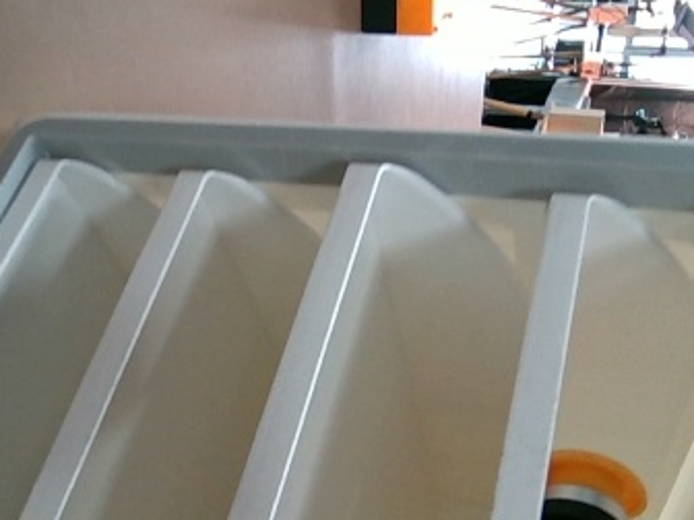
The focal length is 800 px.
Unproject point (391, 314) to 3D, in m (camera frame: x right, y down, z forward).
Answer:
(0.016, 0.021, 0.302)

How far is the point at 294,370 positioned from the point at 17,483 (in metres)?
0.13

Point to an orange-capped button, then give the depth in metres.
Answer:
[595,479], 0.247 metres

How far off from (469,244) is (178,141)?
0.362 ft

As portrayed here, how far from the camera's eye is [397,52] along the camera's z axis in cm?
86.0

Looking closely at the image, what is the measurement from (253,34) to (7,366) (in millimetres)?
307

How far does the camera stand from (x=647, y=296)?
0.940 ft

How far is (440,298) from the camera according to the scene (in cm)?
30.4

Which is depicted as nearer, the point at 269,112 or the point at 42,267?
the point at 42,267

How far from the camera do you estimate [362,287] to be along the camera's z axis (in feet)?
0.87

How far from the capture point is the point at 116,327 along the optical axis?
0.26 meters

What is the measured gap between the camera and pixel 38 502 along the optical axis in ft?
0.72

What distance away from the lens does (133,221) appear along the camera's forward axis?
314 millimetres

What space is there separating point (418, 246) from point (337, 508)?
9.5 cm

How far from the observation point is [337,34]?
0.67m

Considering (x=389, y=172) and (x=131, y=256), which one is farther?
(x=131, y=256)

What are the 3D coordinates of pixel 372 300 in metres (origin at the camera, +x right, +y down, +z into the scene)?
(0.009, 0.014, 0.279)

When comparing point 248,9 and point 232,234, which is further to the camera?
point 248,9
